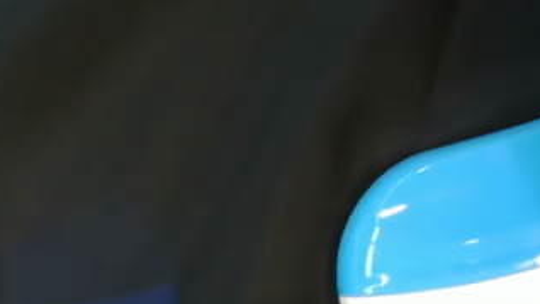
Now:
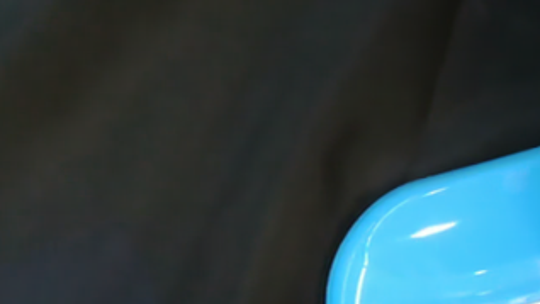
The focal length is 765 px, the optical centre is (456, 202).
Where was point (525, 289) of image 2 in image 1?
[528, 255]
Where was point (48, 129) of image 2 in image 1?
[58, 106]
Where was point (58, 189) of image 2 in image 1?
[69, 165]
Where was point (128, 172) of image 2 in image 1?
[138, 147]
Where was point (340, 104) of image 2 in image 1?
[345, 79]
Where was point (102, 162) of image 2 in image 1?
[112, 138]
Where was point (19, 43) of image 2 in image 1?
[28, 21]
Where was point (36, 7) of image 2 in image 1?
out of view
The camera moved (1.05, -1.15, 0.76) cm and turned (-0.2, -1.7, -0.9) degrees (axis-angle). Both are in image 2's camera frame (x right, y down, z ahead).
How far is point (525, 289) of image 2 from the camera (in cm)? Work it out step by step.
Match in image 1: (528, 255)
Lens distortion: small
Corrected for the turn = (528, 255) rotated by (0.2, 1.7, 0.9) degrees = (550, 254)
Disparity in y = 254 - 289 = -35 px
Pixels from centre = 254 - 202 = 52 px
Depth = (focal length * move down - pixels from centre * move ahead) / disparity = (765 * (-1.15) - 52 * 0.76) / (-35) = (-879.75 - 39.52) / (-35) = -919.27 / (-35) = 26.3 cm
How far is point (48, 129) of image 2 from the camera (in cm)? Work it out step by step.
Match in image 1: (58, 106)
Lens distortion: small
Corrected for the turn = (58, 106) rotated by (0.2, 1.7, 0.9) degrees = (88, 99)
Disparity in x = 88 - 48 = 40 px
Pixels from centre = 88 - 456 = -368 px
Depth = (focal length * move right - pixels from centre * move ahead) / disparity = (765 * 1.05 - (-368) * 0.76) / 40 = (803.25 - (-279.68)) / 40 = 1082.93 / 40 = 27.1 cm
